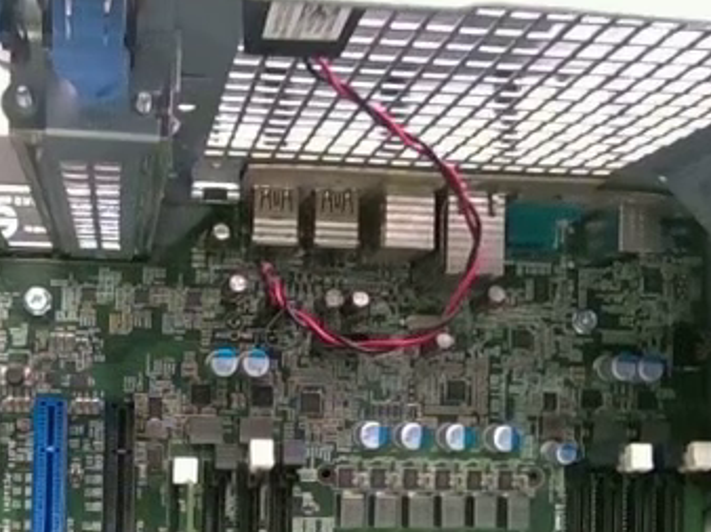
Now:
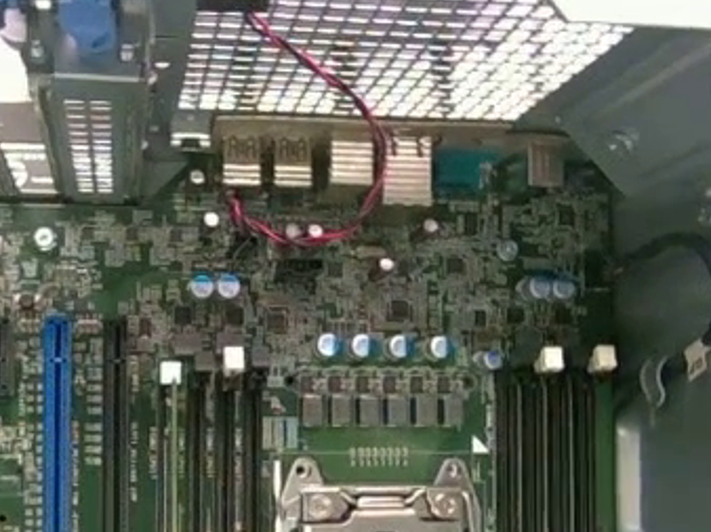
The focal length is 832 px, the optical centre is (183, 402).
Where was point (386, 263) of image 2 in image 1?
[443, 339]
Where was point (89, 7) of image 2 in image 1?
[95, 43]
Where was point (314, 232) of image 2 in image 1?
[359, 300]
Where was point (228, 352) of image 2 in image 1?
[255, 444]
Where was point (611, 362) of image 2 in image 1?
[709, 462]
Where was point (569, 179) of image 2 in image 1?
[663, 243]
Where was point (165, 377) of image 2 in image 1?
[179, 476]
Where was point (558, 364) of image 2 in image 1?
[646, 464]
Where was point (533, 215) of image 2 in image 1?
[614, 280]
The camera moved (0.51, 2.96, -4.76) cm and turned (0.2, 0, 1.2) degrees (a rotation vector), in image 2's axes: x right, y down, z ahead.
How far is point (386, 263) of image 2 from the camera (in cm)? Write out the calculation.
Match in image 1: (443, 339)
Lens distortion: small
Without the rotation = (443, 339) rotated by (-0.2, 0, -1.2) degrees = (442, 336)
Shift in y = 336 - 263 = 73 px
Pixels from centre = 336 - 402 = -66 px
Depth = (focal length × move down - pixels from centre × move ahead) / shift = (832 × 2.96 - (-66) × (-4.76)) / 73 = (2462.72 - 314.16) / 73 = 2148.56 / 73 = 29.4 cm
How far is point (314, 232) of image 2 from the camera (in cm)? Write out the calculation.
Match in image 1: (359, 300)
Lens distortion: small
Without the rotation = (359, 300) rotated by (-0.2, 0, -1.2) degrees = (357, 299)
Shift in y = 299 - 232 = 67 px
Pixels from centre = 299 - 402 = -103 px
Depth = (focal length × move down - pixels from centre × move ahead) / shift = (832 × 2.96 - (-103) × (-4.76)) / 67 = (2462.72 - 490.28) / 67 = 1972.44 / 67 = 29.4 cm
